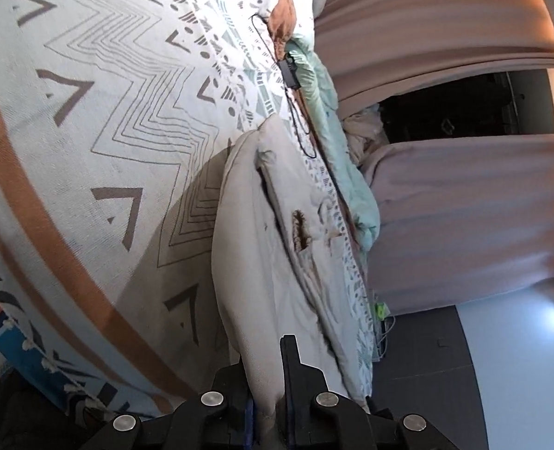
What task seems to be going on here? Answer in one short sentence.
The gripper seems to be folding or picking up a piece of cloth on a bed.

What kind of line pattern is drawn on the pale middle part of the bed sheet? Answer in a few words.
Nested zigzag lines

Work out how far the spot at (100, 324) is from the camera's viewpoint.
128 millimeters.

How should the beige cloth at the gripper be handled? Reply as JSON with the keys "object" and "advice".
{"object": "beige cloth", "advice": "Pinch it firmly by an edge and move it slowly so it does not bunch up or drag the sheet beneath it."}

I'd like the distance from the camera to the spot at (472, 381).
1466 millimeters.

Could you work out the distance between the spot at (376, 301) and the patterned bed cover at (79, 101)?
2254 millimeters.

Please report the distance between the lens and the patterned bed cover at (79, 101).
128 millimeters.

